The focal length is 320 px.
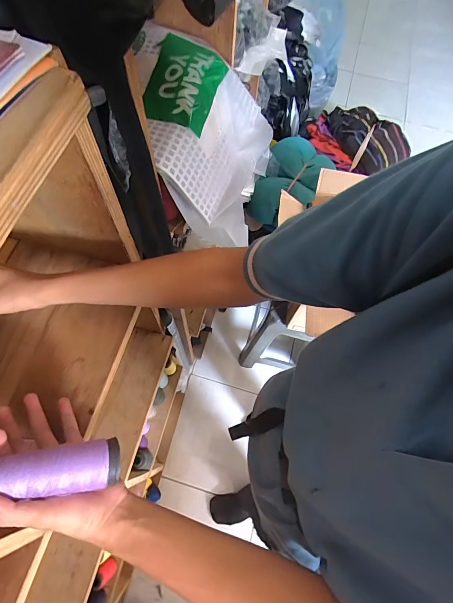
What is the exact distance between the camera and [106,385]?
42.2 centimetres

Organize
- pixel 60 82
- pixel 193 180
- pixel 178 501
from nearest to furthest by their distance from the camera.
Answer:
pixel 60 82
pixel 193 180
pixel 178 501

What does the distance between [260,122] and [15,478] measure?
678 mm

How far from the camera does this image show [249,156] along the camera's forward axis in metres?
0.559

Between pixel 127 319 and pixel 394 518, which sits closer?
pixel 394 518

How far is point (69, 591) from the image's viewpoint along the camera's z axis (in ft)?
1.774

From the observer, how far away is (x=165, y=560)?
0.297 meters

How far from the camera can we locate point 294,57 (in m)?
1.303

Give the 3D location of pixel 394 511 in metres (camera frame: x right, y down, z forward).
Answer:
(0.118, 0.148, 0.228)

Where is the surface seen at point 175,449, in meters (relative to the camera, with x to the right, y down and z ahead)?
(-0.196, 0.570, 1.253)

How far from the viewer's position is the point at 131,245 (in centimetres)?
45.8

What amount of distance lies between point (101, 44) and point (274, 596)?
0.490m

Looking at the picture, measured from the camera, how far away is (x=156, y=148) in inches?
18.66

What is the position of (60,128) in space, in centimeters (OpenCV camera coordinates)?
(-11.1, -11.6, 21.7)

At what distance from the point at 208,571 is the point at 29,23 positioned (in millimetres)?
481

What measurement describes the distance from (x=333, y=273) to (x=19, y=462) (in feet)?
1.021

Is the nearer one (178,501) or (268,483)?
(268,483)

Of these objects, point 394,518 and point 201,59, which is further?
point 201,59

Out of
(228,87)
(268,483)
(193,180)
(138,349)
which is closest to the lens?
(268,483)

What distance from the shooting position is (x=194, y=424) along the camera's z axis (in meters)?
1.314

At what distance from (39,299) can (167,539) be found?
0.288 m

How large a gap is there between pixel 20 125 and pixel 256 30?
2.527ft

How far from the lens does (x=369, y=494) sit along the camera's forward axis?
0.247m
